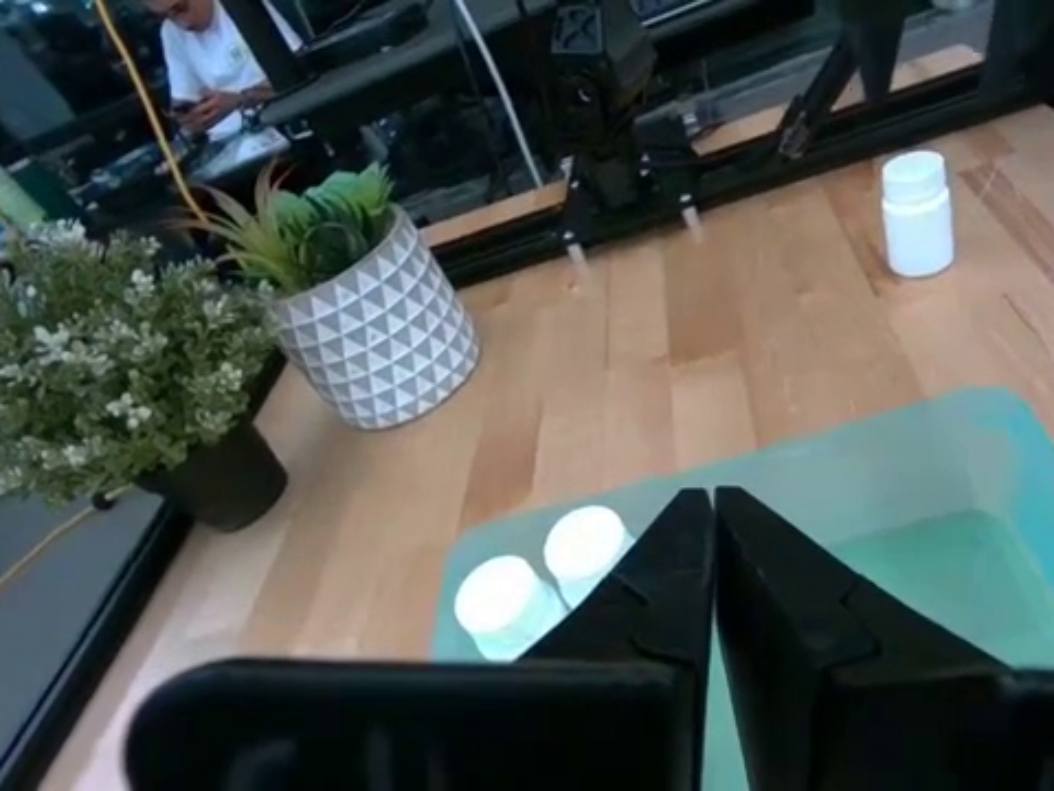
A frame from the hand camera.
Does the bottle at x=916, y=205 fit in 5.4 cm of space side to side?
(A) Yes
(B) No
A
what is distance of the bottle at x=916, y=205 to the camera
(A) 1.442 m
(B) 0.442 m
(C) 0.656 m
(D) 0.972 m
B
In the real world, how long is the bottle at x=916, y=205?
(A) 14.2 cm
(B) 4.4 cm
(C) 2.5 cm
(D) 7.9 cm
D
